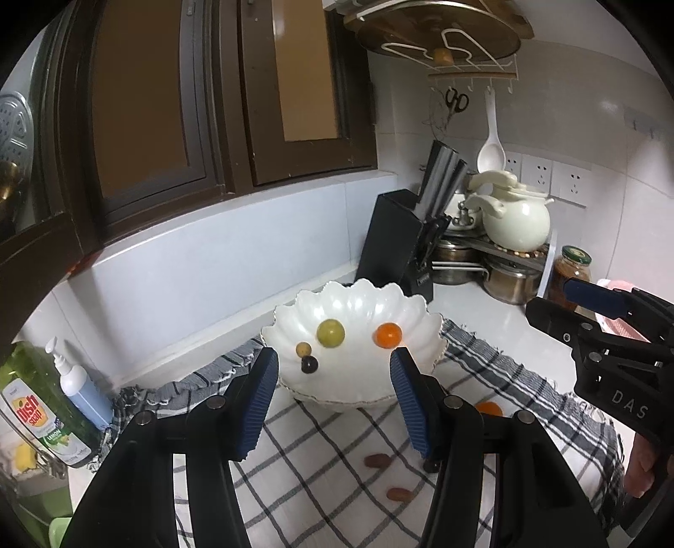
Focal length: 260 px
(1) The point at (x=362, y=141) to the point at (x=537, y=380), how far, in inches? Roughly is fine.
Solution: It's about 25in.
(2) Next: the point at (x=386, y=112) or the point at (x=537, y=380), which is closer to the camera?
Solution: The point at (x=537, y=380), I think.
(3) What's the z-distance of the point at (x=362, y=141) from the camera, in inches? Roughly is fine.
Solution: Somewhere near 23in.
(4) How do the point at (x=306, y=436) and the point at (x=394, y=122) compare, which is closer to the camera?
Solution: The point at (x=306, y=436) is closest.
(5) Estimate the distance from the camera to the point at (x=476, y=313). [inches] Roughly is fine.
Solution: The depth is 19in.
